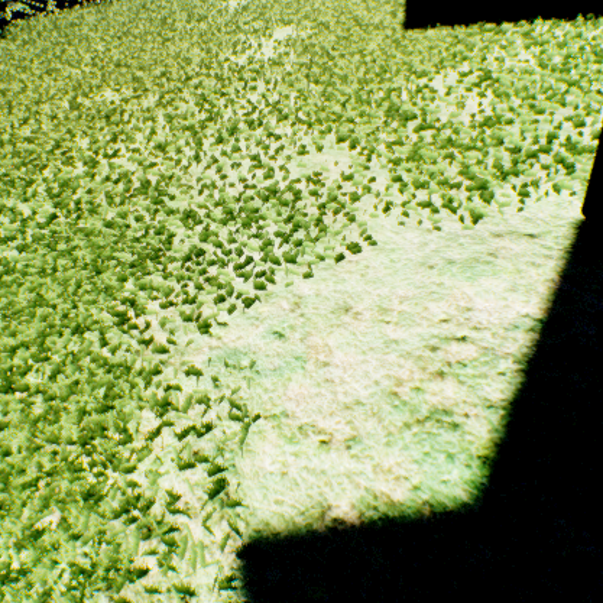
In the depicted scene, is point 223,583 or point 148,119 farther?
point 148,119

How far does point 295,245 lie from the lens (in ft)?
13.1

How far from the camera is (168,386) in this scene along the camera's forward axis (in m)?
3.04

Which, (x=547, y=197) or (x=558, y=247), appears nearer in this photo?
(x=558, y=247)

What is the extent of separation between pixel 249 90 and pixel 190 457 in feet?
20.9

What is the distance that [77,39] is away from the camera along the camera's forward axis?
47.9ft

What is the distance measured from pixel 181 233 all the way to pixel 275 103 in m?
3.22

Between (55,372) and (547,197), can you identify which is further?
(547,197)

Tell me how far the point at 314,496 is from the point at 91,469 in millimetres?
1297

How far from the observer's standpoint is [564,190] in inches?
164

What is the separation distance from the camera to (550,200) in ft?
13.5

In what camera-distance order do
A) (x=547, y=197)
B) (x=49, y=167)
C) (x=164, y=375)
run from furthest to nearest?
(x=49, y=167) → (x=547, y=197) → (x=164, y=375)

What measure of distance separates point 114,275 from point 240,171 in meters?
1.94

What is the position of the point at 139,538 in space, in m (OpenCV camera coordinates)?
(-0.83, 1.18, 2.40)

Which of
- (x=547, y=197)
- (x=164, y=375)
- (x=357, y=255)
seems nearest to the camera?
(x=164, y=375)

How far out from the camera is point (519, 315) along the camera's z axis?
3162mm

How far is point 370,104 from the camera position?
5999 mm

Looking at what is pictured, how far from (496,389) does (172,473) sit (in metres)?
1.87

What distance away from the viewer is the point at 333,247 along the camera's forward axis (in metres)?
3.86

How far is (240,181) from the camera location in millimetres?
5023

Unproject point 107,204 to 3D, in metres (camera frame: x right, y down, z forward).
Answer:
(-2.25, -1.13, 5.05)

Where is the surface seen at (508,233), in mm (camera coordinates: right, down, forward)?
(1624, -564, 3858)

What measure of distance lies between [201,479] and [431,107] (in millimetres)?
5082
